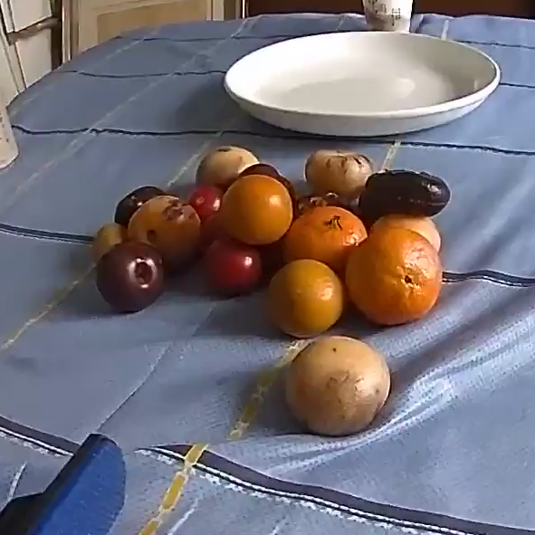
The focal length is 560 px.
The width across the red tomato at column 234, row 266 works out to 31 millimetres.
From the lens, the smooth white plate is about 525 millimetres away.
